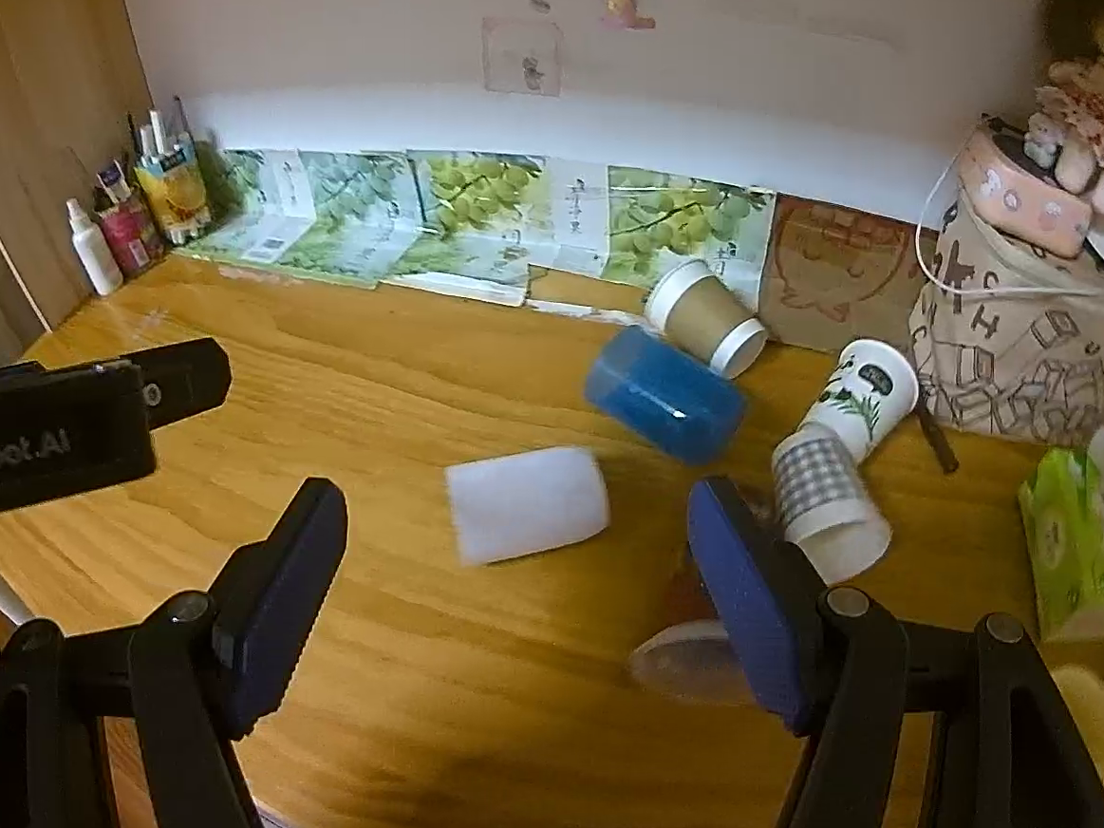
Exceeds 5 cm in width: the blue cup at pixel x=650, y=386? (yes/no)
Yes

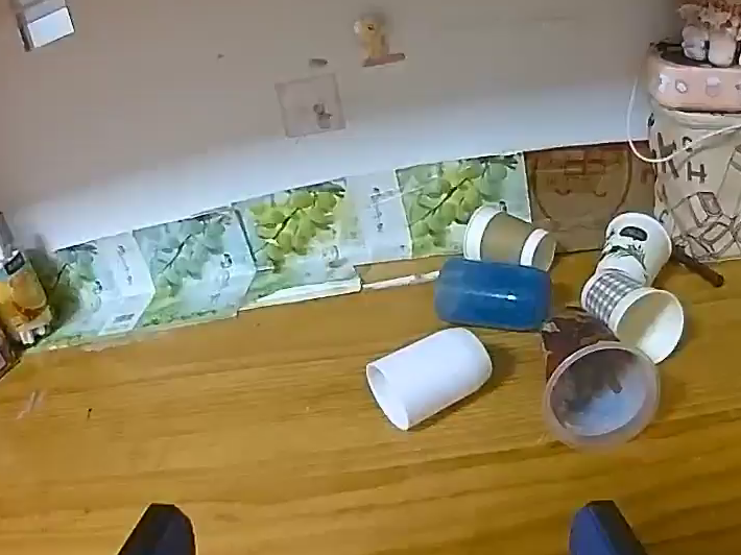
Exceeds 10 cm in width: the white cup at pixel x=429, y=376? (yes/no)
No

